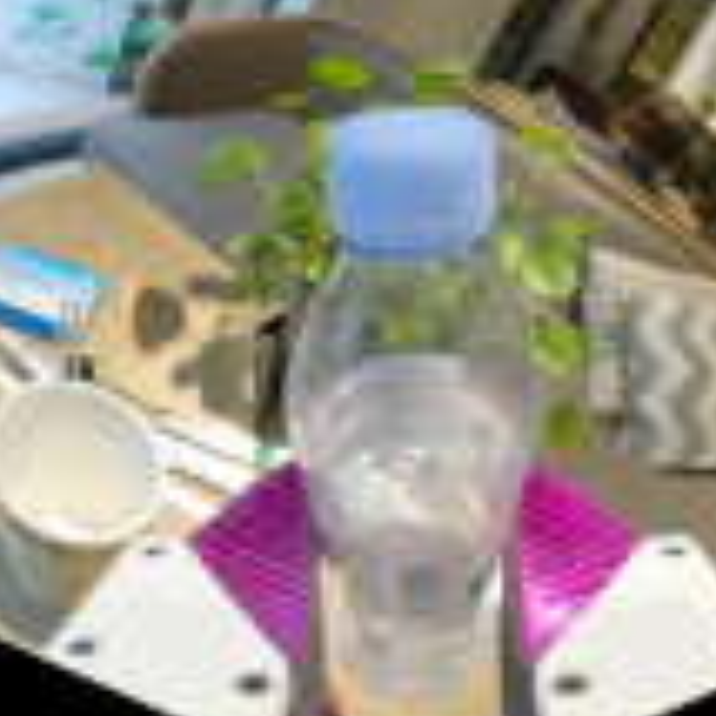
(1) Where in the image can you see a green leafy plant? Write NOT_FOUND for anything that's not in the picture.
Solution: <291, 224>
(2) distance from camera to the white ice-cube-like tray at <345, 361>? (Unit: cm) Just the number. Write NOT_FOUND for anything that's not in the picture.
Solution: NOT_FOUND
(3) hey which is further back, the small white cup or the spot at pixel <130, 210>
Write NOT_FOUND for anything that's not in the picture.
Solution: spot at pixel <130, 210>
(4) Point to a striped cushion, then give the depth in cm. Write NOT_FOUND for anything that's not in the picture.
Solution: <692, 351>, 109.8 centimetres
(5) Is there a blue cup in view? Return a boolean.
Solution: false
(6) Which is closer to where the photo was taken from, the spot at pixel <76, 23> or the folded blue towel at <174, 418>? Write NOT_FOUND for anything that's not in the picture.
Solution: NOT_FOUND
